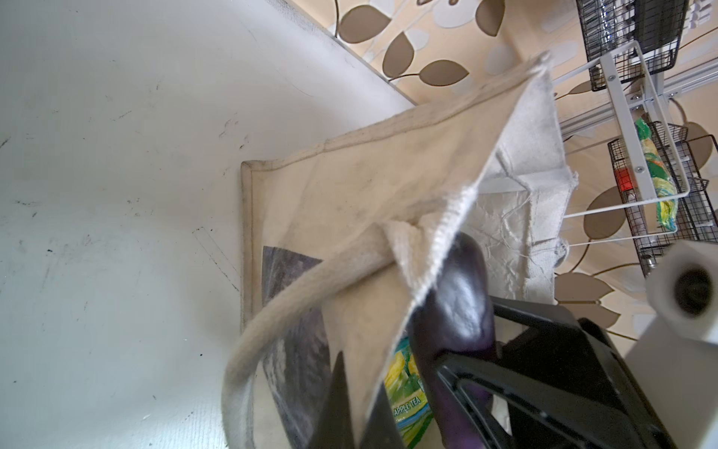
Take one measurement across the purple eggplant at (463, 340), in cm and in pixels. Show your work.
True size ≈ 4.5 cm
Edges: (410, 344), (494, 339)
Apparent size = √((494 − 410)² + (344 − 339)²) = 84 px
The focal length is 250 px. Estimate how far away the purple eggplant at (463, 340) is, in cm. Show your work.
Depth = focal length × true size / apparent size = 250 × 4.5 / 84 = 13.4 cm
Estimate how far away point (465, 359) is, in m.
0.13
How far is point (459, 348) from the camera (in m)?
0.13
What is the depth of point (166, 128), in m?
0.27
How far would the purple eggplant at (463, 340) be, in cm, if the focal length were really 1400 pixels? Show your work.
Depth = focal length × true size / apparent size = 1400 × 4.5 / 84 = 75.0 cm
